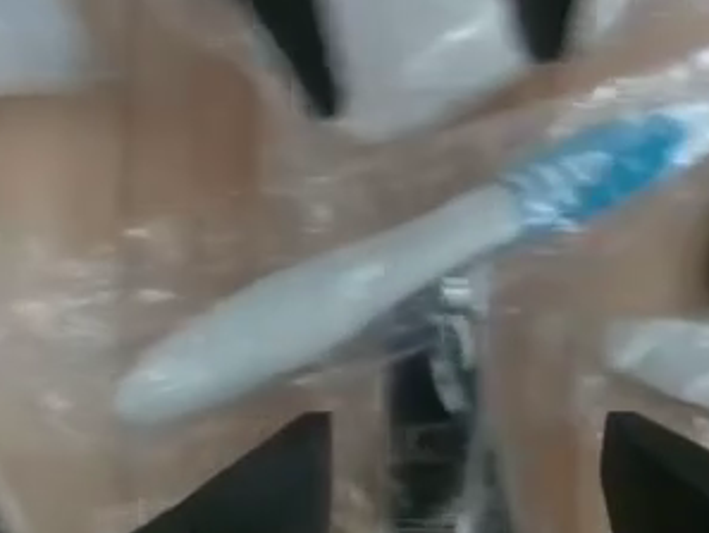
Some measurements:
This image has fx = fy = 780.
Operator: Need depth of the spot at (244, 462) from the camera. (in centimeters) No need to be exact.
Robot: It's roughly 9 centimeters from the lens.
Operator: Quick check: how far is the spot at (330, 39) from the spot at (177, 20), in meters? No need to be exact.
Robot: approx 0.07 meters
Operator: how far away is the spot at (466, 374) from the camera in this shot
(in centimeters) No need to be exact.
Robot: The camera is 13 centimeters from the spot at (466, 374).
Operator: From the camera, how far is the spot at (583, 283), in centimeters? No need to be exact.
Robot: Maybe 13 centimeters.
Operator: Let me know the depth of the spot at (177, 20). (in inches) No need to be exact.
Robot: Roughly 6 inches.
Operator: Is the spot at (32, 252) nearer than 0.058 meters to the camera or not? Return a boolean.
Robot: False
